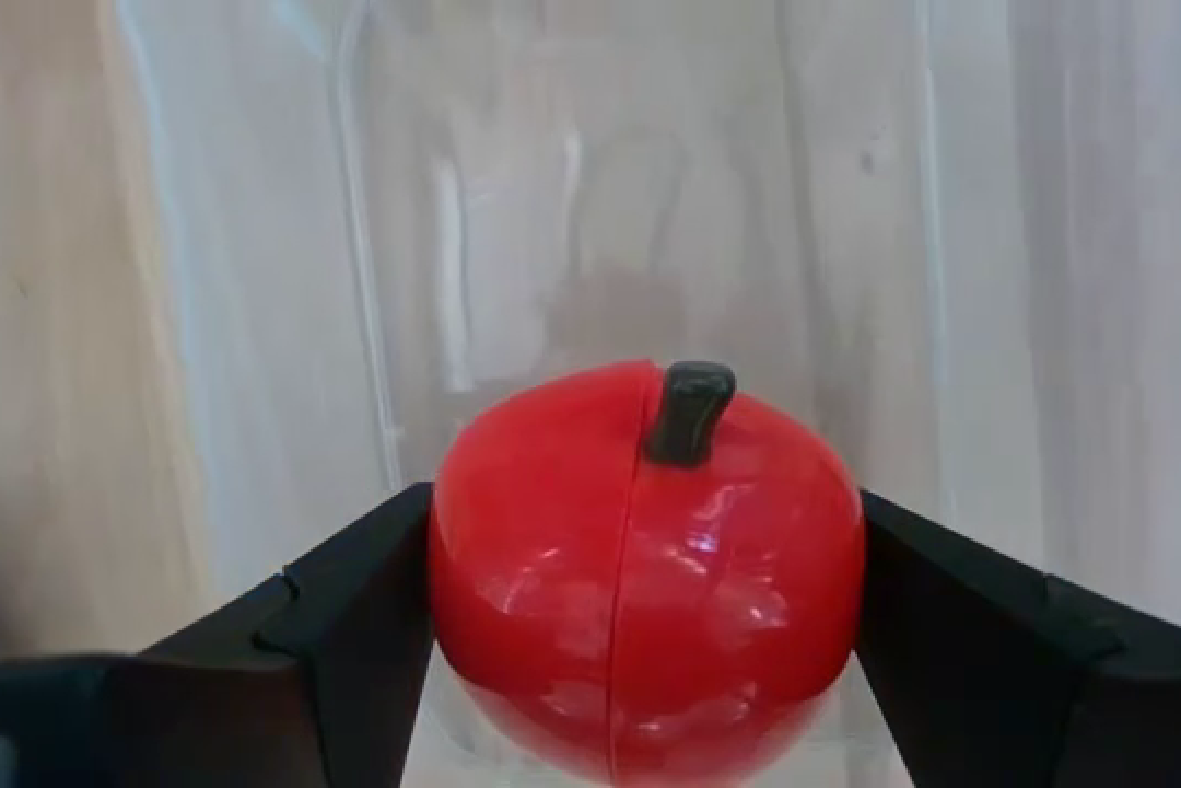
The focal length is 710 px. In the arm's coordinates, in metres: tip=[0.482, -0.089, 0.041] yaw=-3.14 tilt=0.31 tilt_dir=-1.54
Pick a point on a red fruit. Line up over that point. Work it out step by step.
Red fruit: pixel (650, 539)
Where the gripper would land: (650, 524)
Error right in the image ~ -0.002 m
Error up in the image ~ 0.005 m, after correcting for the viewing angle (in raw pixels, the point is below the landing spot)
Image right, in the arm's axes = (cos(yaw), sin(yaw)) = (cos(-3.14), sin(-3.14)) = (-1.000, -0.002)
Image up, in the arm's axes = (-sin(yaw), cos(yaw)) = (0.002, -1.000)
Move = error right * image right + error up * image up = -0.002 * (-1.000, -0.002) + 0.005 * (0.002, -1.000) = (0.002, -0.005) m
Goal = tip + move = (0.482, -0.089) + (0.002, -0.005) = (0.484, -0.094) m
Distance to move = sqrt(0.002**2 + (-0.005)**2) = 0.005 m
Lined up to begin with (within 0.02 m)? 0.005 < 0.02, so yes
